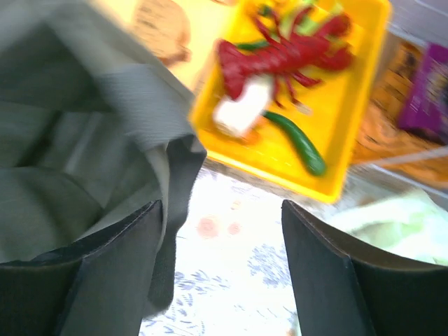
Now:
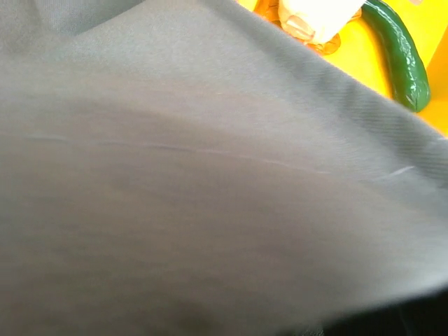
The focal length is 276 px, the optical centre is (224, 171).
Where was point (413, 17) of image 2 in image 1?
[307, 122]
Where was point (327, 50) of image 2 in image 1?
[251, 141]
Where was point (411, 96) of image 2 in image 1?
[312, 166]
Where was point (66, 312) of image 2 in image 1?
on the gripper
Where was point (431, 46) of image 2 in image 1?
[325, 137]
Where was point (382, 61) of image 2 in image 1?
[292, 147]
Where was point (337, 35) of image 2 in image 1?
[258, 134]
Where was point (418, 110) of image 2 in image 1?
[320, 175]
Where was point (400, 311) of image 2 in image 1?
on the gripper
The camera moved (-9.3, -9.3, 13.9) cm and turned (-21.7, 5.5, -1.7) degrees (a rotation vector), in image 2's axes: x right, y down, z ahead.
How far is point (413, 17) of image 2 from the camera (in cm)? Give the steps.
Same point in image 1: (307, 122)
Lens distortion: small
Corrected for the turn = (307, 122) rotated by (21.7, -5.5, 1.7) degrees = (292, 6)
Disparity in x = 292 - 413 = -121 px
Pixels from centre = 292 - 224 = 68 px
Depth = (focal length * move right - pixels from centre * move ahead) / disparity = (276 * (-9.3) - 68 * 13.9) / (-121) = (-2566.8 - 945.2) / (-121) = -3512 / (-121) = 29.0 cm
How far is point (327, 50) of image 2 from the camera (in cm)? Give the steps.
Same point in image 1: (251, 141)
Lens distortion: small
Corrected for the turn = (251, 141) rotated by (21.7, -5.5, 1.7) degrees = (228, 26)
Disparity in x = 228 - 327 = -99 px
Pixels from centre = 228 - 224 = 4 px
Depth = (focal length * move right - pixels from centre * move ahead) / disparity = (276 * (-9.3) - 4 * 13.9) / (-99) = (-2566.8 - 55.6) / (-99) = -2622.4 / (-99) = 26.5 cm
